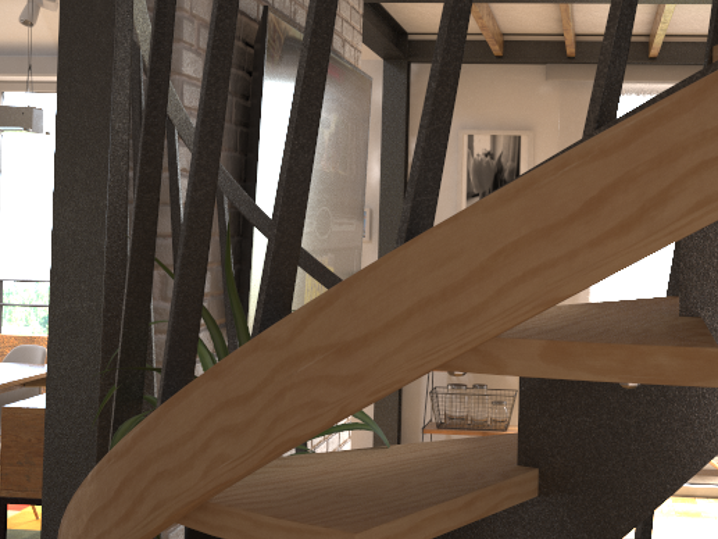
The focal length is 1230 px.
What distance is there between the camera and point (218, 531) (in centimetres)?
154

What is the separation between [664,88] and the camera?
648cm

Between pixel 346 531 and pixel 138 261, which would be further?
pixel 138 261

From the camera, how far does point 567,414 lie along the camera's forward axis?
175 cm

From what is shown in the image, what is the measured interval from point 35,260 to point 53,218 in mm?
4946

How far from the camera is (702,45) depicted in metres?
6.34

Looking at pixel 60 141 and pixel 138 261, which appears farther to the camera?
pixel 60 141

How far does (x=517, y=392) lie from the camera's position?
22.0ft

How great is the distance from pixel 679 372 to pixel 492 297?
0.68 ft

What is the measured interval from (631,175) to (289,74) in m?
2.18

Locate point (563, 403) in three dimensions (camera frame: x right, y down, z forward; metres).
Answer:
(0.29, 0.19, 1.75)

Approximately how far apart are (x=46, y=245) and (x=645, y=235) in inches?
259

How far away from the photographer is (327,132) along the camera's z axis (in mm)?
3813

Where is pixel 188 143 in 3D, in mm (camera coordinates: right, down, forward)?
(-358, -265, 2612)

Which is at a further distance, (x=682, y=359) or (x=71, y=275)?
(x=71, y=275)

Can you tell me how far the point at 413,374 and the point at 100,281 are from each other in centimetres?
147

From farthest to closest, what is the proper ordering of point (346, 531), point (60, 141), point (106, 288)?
point (60, 141)
point (106, 288)
point (346, 531)

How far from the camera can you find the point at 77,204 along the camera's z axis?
8.76 ft

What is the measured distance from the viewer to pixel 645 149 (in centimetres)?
122

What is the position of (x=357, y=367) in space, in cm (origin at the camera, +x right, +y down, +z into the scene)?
(0, 11, 136)

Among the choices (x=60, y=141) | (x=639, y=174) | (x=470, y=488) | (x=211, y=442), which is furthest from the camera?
(x=60, y=141)

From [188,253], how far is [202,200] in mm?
73

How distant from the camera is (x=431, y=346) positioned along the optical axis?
1.31 meters
